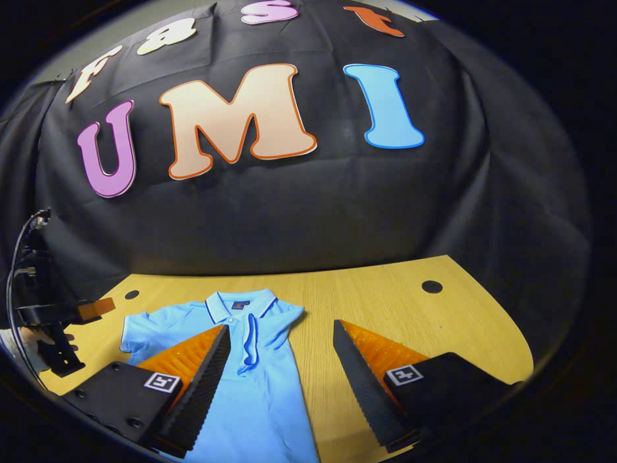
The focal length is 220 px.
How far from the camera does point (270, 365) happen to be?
270mm

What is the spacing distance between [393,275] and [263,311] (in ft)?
1.087

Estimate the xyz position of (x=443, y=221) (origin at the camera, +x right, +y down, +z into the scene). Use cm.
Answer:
(41.7, -3.7, 54.5)

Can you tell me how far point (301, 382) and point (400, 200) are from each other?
19.53 inches

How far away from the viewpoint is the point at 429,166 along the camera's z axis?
0.469 metres

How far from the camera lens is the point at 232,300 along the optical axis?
45.8 cm

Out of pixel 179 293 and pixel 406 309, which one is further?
pixel 179 293

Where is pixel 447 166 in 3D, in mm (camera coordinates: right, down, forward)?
(406, -208, 477)

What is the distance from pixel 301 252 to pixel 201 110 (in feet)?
1.583

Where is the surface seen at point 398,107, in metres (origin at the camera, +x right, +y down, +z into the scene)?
(0.247, -0.358, 0.411)

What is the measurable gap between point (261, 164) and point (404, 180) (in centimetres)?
35.1

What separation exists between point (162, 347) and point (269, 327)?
232 mm

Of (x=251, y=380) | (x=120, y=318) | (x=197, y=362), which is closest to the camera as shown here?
(x=197, y=362)

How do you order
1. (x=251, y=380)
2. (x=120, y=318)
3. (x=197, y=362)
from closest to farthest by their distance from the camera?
(x=197, y=362) < (x=251, y=380) < (x=120, y=318)

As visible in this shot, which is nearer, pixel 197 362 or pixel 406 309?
pixel 197 362

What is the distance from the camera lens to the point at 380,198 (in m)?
0.493

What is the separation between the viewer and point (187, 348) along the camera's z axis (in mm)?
91

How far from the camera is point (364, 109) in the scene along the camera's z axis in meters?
0.417

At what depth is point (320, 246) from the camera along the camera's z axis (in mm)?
537

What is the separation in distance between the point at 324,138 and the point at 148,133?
444 mm

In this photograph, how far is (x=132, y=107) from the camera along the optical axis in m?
0.295

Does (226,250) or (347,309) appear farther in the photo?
(226,250)

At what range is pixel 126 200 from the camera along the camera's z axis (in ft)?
1.345
